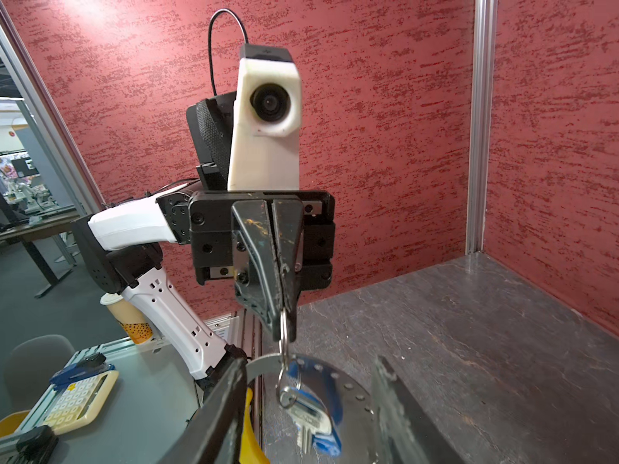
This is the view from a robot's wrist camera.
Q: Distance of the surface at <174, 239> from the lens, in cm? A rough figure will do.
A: Approx. 31 centimeters.
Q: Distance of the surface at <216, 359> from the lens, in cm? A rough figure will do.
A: Approx. 47 centimeters.
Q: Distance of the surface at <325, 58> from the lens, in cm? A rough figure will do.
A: Approx. 61 centimeters.
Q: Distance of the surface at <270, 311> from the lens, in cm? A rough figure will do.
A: Approx. 12 centimeters.
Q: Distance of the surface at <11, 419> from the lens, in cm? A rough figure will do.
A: Approx. 82 centimeters.
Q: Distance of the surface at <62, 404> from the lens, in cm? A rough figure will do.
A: Approx. 62 centimeters.
